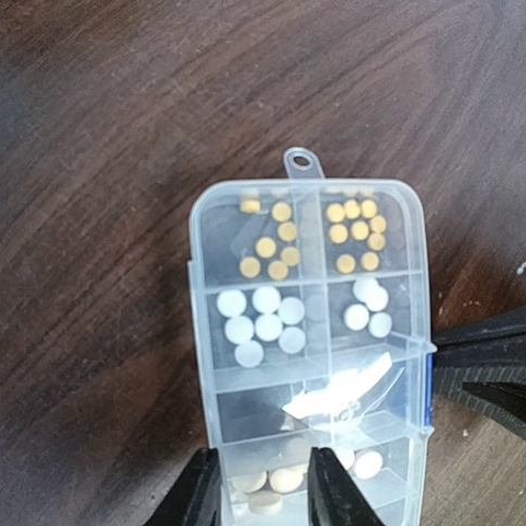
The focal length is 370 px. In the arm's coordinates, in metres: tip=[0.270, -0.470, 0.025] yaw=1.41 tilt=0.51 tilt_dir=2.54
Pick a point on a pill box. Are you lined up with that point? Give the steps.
Pill box: pixel (338, 380)
Going straight down, the gripper lands at: (261, 456)
Offset right in the image: about 0.023 m
Offset up in the image: about 0.022 m
Image right, in the arm's axes = (cos(yaw), sin(yaw)) = (cos(1.41), sin(1.41)) = (0.160, 0.987)
Image up, in the arm's axes = (-sin(yaw), cos(yaw)) = (-0.987, 0.160)
Move = offset right * image right + offset up * image up = 0.023 * (0.160, 0.987) + 0.022 * (-0.987, 0.160) = (-0.018, 0.026) m
New position = tip + move = (0.270, -0.470) + (-0.018, 0.026) = (0.252, -0.444) m
Length of the move = sqrt((-0.018)^2 + 0.026^2) = 0.032 m
Lined up (within 0.02 m)? 0.032 >= 0.02, so no
